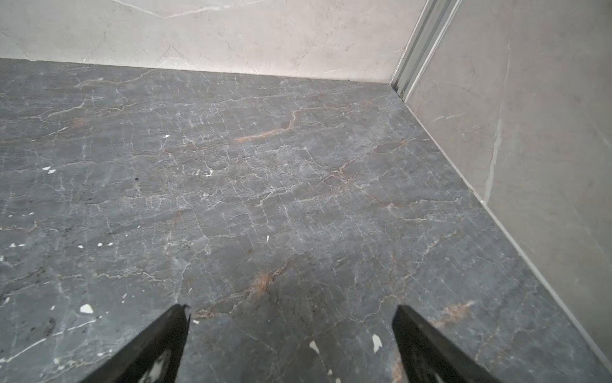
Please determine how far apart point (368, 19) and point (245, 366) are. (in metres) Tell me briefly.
Point (368, 19) and point (245, 366) are 0.472 m apart.
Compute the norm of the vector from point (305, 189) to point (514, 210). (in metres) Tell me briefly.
Point (305, 189) and point (514, 210) are 0.257 m apart.
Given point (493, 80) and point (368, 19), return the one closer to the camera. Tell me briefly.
Between point (493, 80) and point (368, 19), the one more in the foreground is point (493, 80).
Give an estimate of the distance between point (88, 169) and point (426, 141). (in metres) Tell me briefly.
A straight line from point (88, 169) to point (426, 141) would be 0.430 m long.
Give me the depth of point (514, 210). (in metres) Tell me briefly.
From the lens, point (514, 210) is about 0.259 m away.
